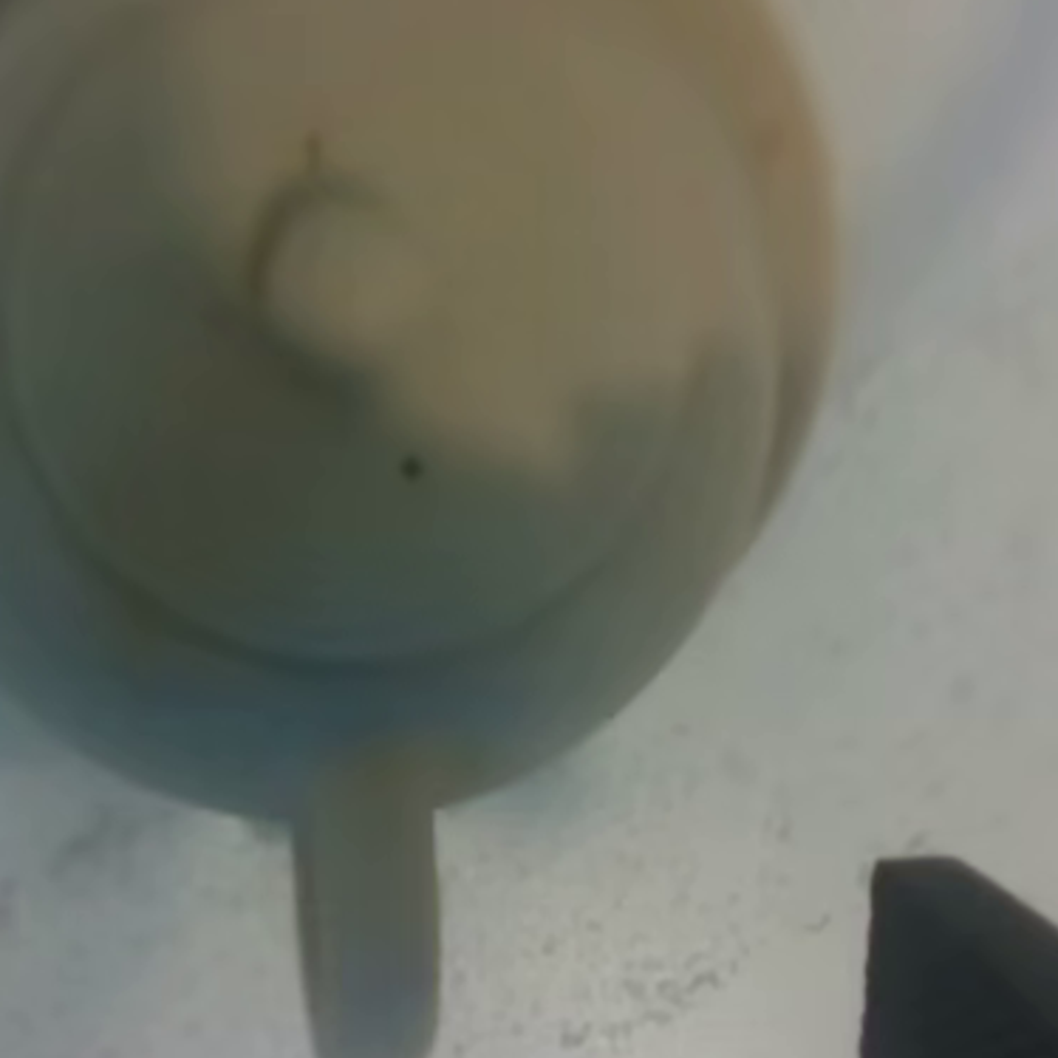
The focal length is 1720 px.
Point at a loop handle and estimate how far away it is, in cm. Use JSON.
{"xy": [371, 934], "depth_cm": 20.2}
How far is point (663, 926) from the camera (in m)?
0.208
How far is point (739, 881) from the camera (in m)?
0.208
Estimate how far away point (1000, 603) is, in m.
0.207
